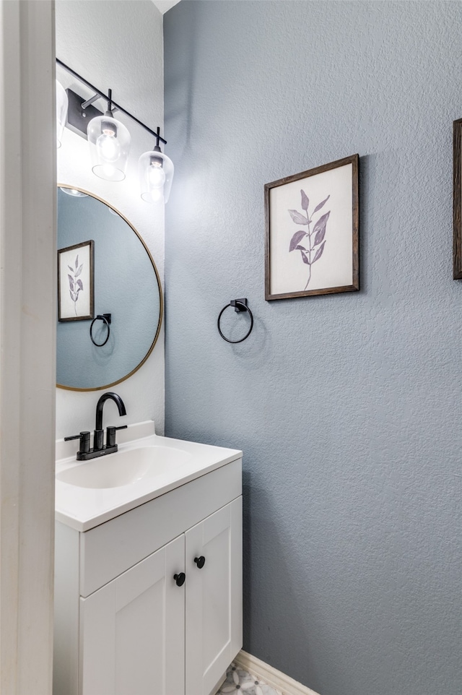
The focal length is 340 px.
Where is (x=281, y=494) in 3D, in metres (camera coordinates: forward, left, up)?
(1.21, -0.18, -0.52)

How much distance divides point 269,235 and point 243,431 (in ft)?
2.38

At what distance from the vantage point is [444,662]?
3.02 ft

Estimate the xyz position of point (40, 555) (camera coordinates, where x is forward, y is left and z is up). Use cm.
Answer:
(39, 22, -24)

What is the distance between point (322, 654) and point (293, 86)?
6.25ft

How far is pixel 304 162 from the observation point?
1160 mm

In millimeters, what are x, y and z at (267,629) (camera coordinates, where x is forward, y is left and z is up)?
(1225, -130, -1004)

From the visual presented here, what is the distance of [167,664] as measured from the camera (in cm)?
90

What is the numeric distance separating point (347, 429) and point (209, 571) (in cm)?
62

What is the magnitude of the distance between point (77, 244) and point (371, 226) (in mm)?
971

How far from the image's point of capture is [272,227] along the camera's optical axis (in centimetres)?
121

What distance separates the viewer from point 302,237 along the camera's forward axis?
115 centimetres

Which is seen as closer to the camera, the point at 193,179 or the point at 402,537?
the point at 402,537

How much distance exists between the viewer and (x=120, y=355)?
133 centimetres

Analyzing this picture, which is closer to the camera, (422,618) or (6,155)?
(6,155)

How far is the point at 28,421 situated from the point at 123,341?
98 centimetres

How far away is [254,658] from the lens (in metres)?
1.25

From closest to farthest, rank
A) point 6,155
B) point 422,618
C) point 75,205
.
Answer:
point 6,155
point 422,618
point 75,205

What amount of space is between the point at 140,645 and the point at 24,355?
839 millimetres

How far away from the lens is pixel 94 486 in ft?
3.67

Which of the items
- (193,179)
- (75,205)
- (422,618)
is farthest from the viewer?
(193,179)

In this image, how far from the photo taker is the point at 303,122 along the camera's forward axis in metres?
1.17
